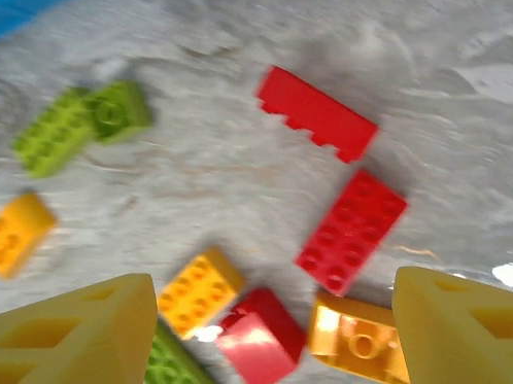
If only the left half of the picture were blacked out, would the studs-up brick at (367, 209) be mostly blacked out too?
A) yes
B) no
B) no
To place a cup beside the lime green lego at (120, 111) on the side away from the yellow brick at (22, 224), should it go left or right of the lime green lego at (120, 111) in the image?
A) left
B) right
B) right
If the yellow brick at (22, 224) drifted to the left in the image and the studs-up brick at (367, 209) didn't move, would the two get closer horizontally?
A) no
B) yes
A) no
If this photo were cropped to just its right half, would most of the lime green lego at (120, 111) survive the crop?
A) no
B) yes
A) no
